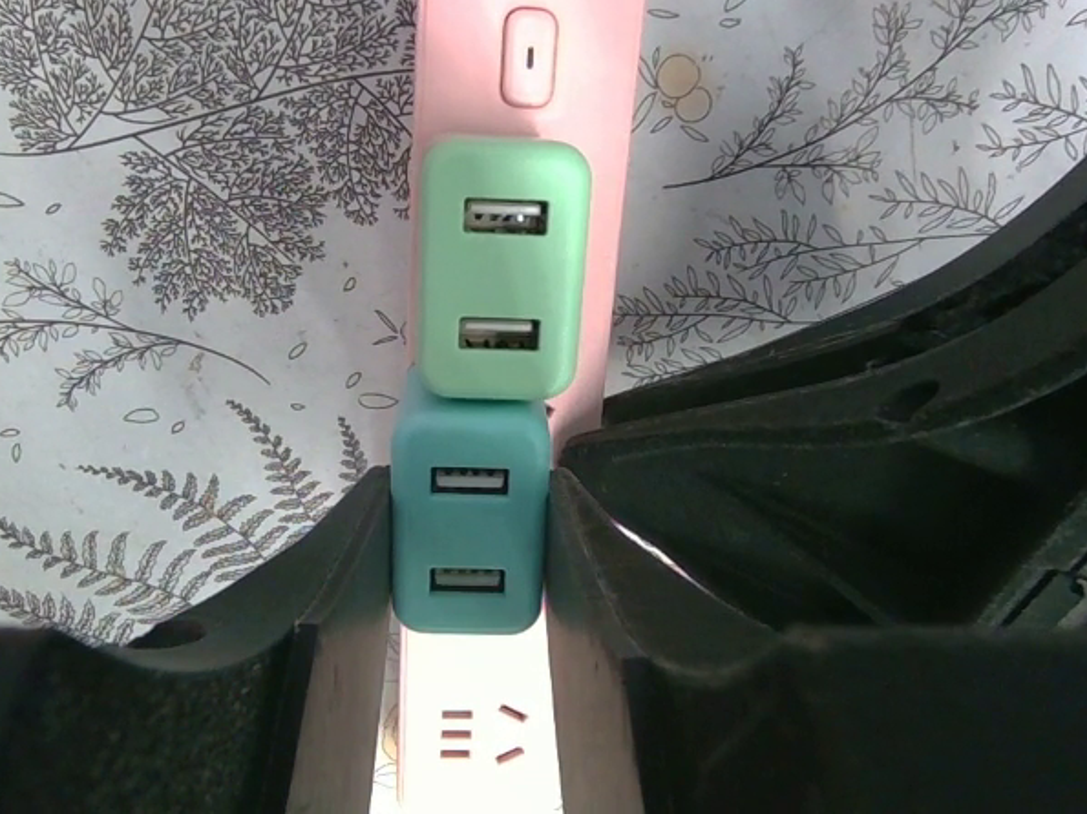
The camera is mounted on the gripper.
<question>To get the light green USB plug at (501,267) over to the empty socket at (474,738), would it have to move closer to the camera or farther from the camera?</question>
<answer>Farther</answer>
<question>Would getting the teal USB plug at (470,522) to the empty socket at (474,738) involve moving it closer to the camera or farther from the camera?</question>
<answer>Farther</answer>
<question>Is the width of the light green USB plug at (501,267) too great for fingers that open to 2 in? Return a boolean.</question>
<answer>False</answer>
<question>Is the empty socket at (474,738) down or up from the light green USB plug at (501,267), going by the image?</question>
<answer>Down</answer>
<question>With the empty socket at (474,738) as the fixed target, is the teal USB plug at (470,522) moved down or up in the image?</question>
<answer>Down</answer>
